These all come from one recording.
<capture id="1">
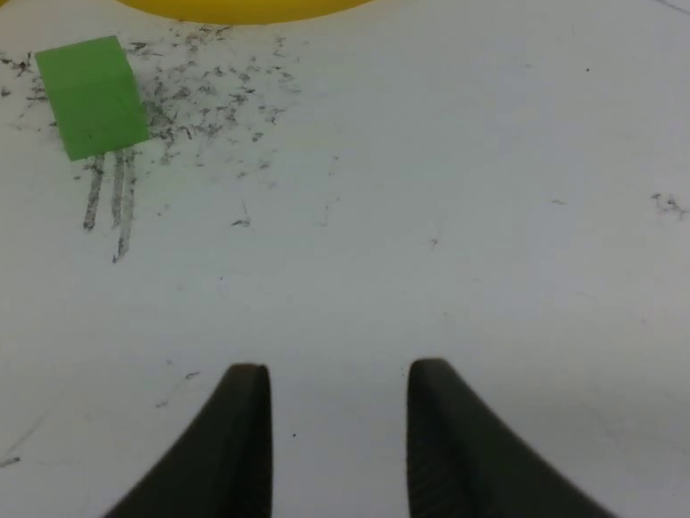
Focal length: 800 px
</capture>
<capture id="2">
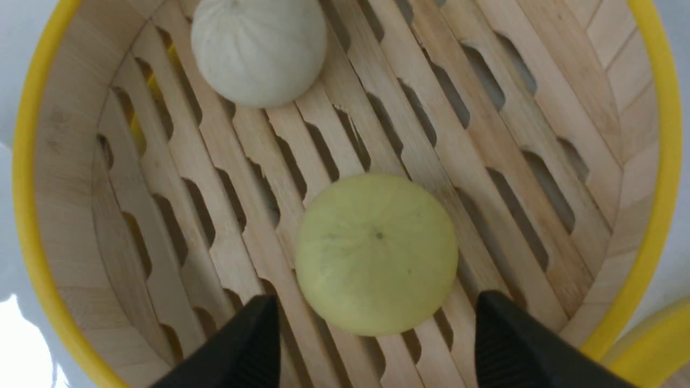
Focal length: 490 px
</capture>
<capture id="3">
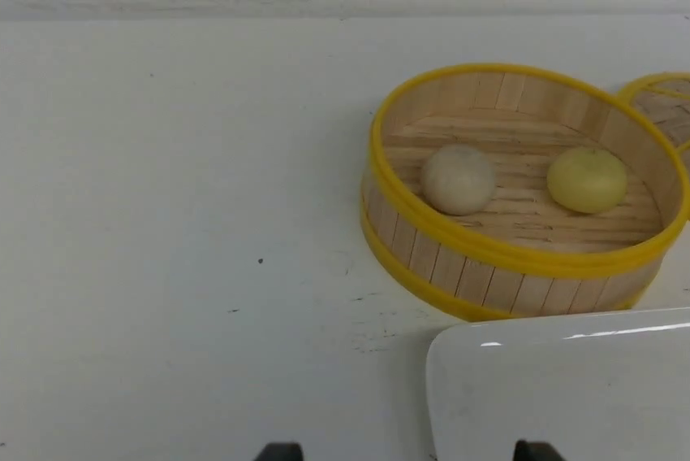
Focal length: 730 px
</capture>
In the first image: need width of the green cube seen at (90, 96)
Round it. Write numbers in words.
Four centimetres
